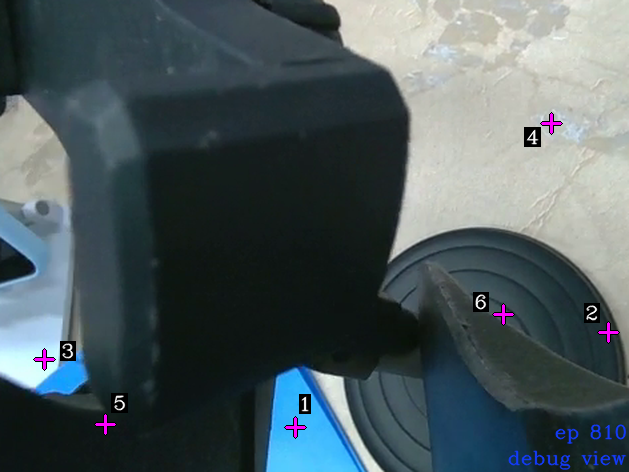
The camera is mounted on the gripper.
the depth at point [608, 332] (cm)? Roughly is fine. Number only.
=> 21
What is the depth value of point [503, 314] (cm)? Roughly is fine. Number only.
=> 22
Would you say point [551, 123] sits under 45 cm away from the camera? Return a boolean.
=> True
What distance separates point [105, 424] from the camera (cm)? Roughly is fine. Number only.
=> 5
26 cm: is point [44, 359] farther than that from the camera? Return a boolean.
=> True
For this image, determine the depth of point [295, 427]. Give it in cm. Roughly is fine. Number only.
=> 26
